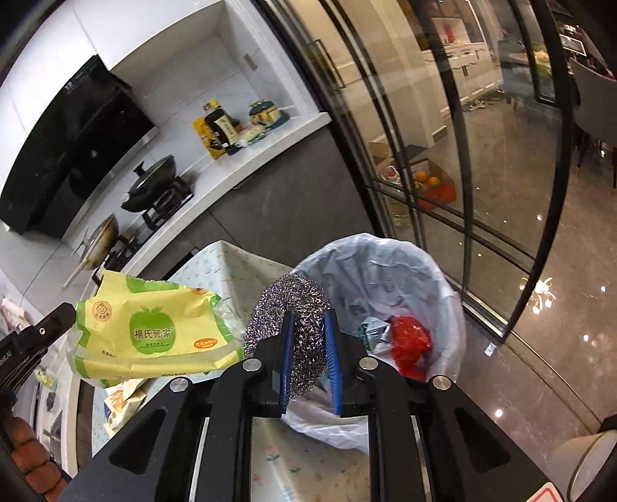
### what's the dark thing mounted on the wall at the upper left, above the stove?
A black range hood

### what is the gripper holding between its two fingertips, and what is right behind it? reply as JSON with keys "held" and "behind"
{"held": "metal scouring ball", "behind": "trash bin with a plastic liner"}

### Find the distance between pixel (203, 362) and the lined bin near (420, 270). [centimetres] Return JSON.
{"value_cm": 25.1}

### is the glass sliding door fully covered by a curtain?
No, it's uncovered.

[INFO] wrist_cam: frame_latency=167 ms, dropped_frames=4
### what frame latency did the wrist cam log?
The wrist cam logged a frame latency of 167 ms.

### Compare the lined bin near (420, 270) with pixel (203, 362): which one is closer to the camera? Return JSON.
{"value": "pixel (203, 362)"}

